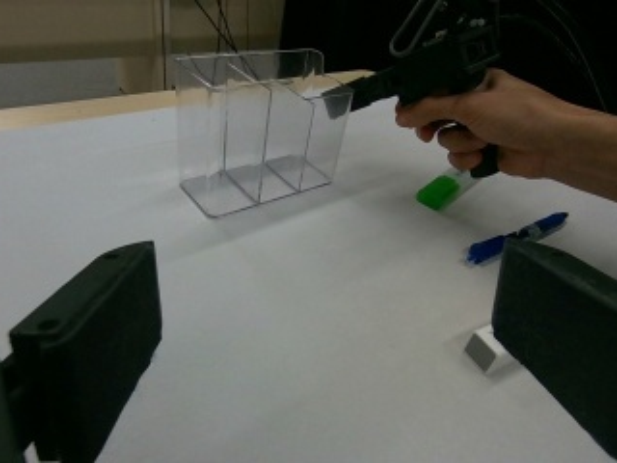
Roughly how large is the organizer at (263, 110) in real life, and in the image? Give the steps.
True span ~ 13.1 cm
Edges: (179, 137), (344, 127)
Span in pixels = sqrt((344 - 179)**2 + (137 - 127)**2) = 165 px
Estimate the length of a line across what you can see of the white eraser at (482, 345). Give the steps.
True span ~ 2.5 cm
Edges: (473, 332), (499, 368)
Span in pixels = sqrt((499 - 473)**2 + (368 - 332)**2) = 44 px
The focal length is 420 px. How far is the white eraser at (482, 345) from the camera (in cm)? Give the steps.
Distance from the camera = focal length * true span / span in pixels = 420 * 2.5 / 44 = 23.9 cm
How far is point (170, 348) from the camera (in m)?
0.224
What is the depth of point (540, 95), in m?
0.302
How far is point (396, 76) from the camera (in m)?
0.305
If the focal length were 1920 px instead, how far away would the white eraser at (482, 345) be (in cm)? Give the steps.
Distance from the camera = focal length * true span / span in pixels = 1920 * 2.5 / 44 = 109.1 cm
